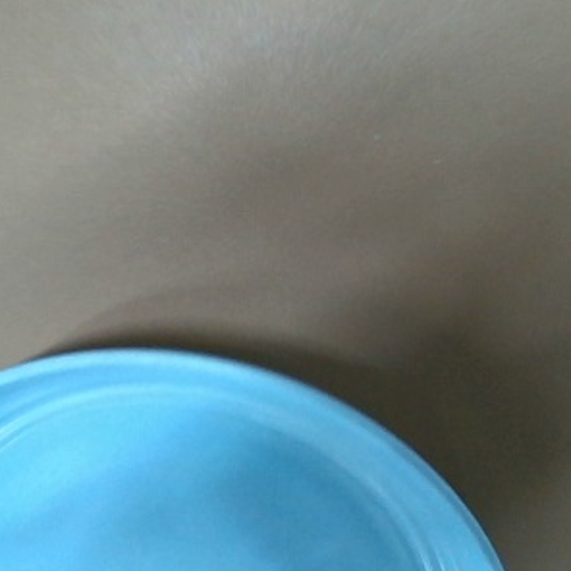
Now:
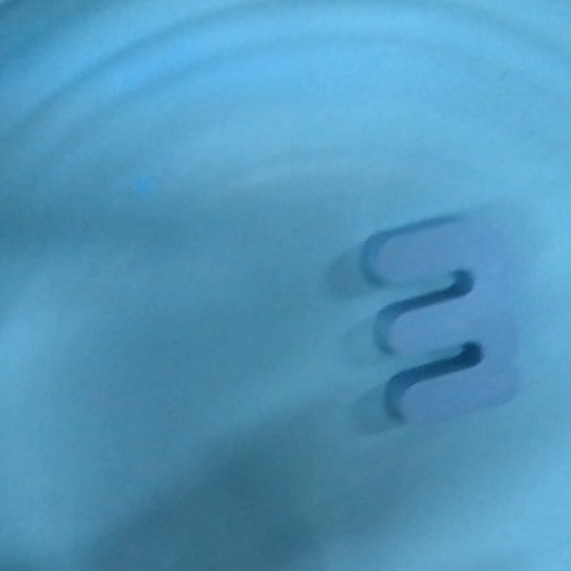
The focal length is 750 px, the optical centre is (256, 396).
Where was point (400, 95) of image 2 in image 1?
[140, 442]
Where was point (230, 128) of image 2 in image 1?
[48, 468]
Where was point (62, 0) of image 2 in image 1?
out of view
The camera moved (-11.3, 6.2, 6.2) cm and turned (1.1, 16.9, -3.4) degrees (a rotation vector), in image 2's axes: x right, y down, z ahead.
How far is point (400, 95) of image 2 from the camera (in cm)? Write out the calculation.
In image 1: (140, 442)
Lens distortion: small
Without the rotation = (140, 442) rotated by (-1.1, -16.9, 3.4) degrees = (-108, 447)
Disparity in x = -108 - 400 = -508 px
Pixels from centre = -108 - 256 = -364 px
Depth = (focal length * move right - pixels from centre * move ahead) / disparity = (750 * (-11.3) - (-364) * 6.2) / (-508) = (-8475 - (-2256.8)) / (-508) = -6218.2 / (-508) = 12.2 cm
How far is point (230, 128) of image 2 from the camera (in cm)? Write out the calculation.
In image 1: (48, 468)
Lens distortion: small
Without the rotation = (48, 468) rotated by (-1.1, -16.9, 3.4) degrees = (-226, 472)
Disparity in x = -226 - 230 = -456 px
Pixels from centre = -226 - 256 = -482 px
Depth = (focal length * move right - pixels from centre * move ahead) / disparity = (750 * (-11.3) - (-482) * 6.2) / (-456) = (-8475 - (-2988.4)) / (-456) = -5486.6 / (-456) = 12.0 cm
